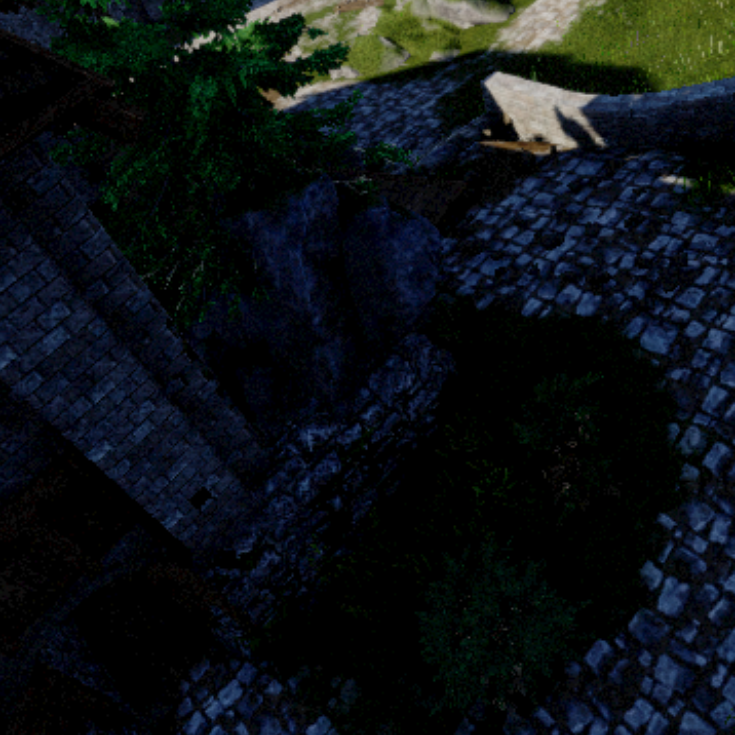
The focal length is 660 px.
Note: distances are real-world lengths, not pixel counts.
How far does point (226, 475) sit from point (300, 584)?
2.41 m

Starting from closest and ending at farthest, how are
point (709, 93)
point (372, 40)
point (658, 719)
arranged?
point (658, 719) < point (709, 93) < point (372, 40)

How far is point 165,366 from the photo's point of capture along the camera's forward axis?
7022 millimetres

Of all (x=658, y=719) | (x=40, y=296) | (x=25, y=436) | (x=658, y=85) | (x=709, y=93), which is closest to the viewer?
(x=40, y=296)

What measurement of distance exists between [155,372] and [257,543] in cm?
293

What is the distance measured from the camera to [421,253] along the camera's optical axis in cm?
853

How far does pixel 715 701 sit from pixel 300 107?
64.2 ft

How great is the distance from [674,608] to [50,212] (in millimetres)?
8266

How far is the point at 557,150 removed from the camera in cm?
1265

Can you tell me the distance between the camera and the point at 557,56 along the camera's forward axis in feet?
60.6

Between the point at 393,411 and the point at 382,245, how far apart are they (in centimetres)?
242

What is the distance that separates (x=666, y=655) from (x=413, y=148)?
13600 mm

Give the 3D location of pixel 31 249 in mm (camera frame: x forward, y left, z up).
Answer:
(5379, 2855, 1008)

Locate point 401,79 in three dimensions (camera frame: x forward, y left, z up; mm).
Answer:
(20631, -1017, 9256)

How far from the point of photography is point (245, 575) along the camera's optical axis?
8.66 m

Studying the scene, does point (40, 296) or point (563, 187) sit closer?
point (40, 296)

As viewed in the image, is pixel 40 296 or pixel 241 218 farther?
pixel 241 218

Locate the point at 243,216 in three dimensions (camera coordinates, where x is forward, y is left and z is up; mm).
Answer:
(8740, 1711, 2063)

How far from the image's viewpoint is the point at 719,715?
25.9ft

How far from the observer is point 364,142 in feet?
61.6

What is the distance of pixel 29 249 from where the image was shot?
5.37 meters

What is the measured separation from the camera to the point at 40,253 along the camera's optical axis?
5444 millimetres

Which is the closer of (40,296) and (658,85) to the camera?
(40,296)
